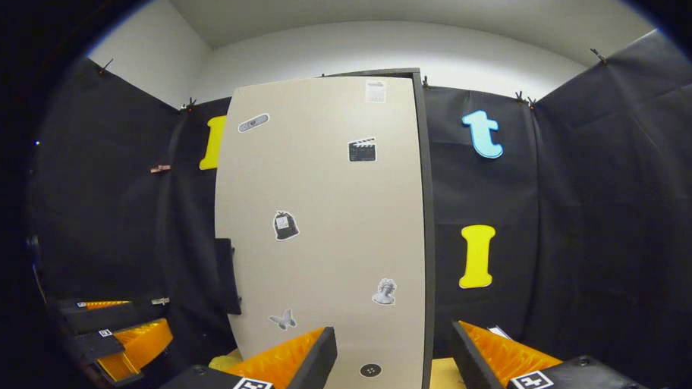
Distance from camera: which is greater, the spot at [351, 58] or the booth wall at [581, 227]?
spot at [351, 58]
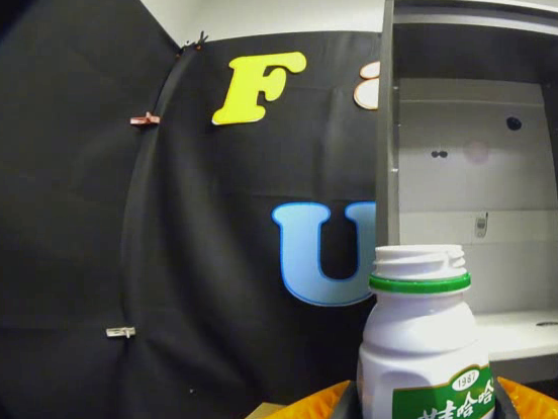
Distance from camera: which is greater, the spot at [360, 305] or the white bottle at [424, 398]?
spot at [360, 305]
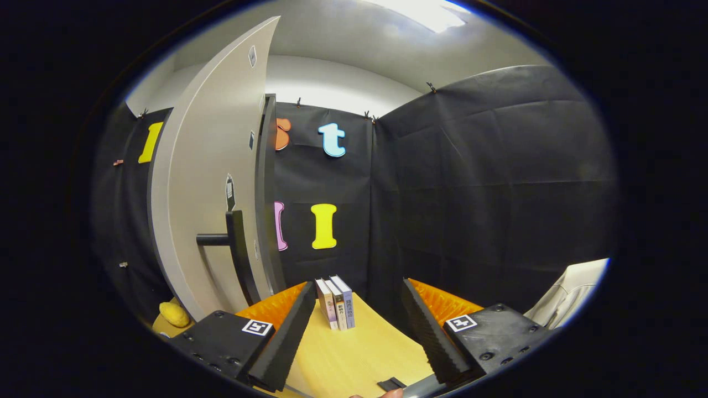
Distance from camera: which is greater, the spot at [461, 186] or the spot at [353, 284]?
spot at [353, 284]
